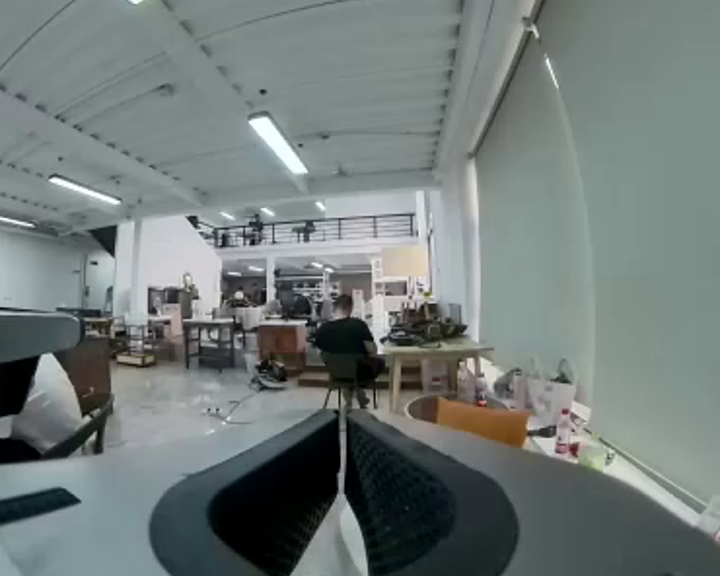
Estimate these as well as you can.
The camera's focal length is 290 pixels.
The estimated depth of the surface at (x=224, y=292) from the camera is 526.3 cm.
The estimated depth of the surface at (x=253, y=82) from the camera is 198.1 cm.
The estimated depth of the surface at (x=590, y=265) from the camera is 113.6 cm.
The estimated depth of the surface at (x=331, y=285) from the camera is 576.4 cm.
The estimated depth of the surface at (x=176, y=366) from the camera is 409.5 cm.
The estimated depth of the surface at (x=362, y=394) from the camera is 277.9 cm.
